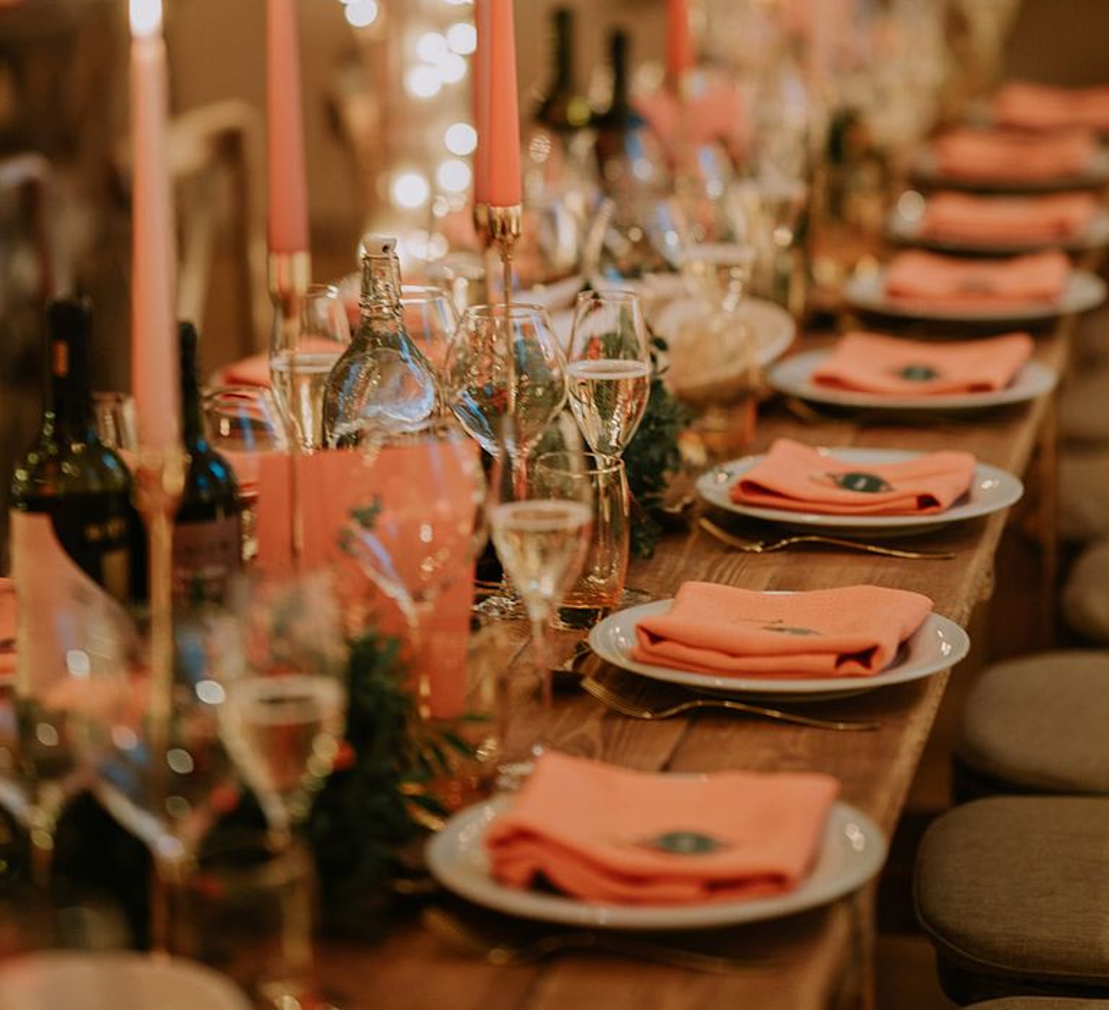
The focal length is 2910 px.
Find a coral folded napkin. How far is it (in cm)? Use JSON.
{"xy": [659, 831], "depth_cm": 174.4}
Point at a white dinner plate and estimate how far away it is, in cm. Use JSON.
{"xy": [822, 883], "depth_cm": 168.5}
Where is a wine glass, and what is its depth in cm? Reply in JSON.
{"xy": [418, 525], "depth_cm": 189.7}
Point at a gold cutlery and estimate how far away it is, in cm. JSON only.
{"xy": [568, 944], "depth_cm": 166.1}
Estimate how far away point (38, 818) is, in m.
1.688
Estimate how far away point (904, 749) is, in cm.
193.4
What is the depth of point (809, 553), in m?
2.409
